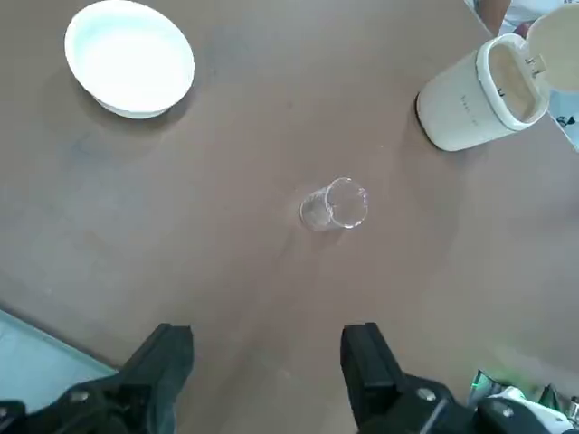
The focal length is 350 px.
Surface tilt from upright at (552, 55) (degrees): 25
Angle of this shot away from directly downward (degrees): 27
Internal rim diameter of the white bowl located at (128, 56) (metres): 0.108
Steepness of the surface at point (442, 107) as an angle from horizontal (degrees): 84
